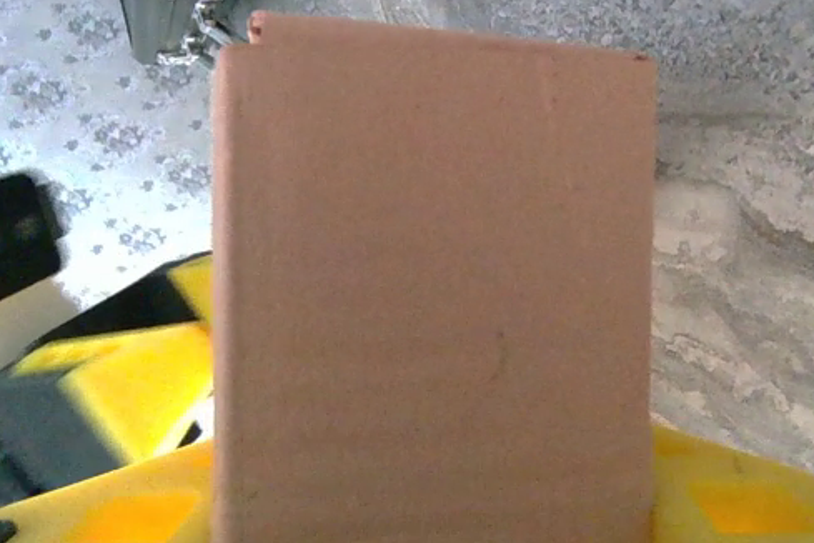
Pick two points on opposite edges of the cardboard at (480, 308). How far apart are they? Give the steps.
True size ≈ 4.1 cm
Endpoints: (215, 308), (648, 308)
Size in pixels = 648 - 215 = 433 px
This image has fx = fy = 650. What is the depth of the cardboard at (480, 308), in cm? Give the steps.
Depth = focal length * true size / size in pixels = 650 * 4.1 / 433 = 6.2 cm
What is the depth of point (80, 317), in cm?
24.9
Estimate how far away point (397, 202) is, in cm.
6.0
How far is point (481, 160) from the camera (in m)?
0.061
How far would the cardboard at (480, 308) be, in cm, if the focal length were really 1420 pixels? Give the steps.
Depth = focal length * true size / size in pixels = 1420 * 4.1 / 433 = 13.4 cm
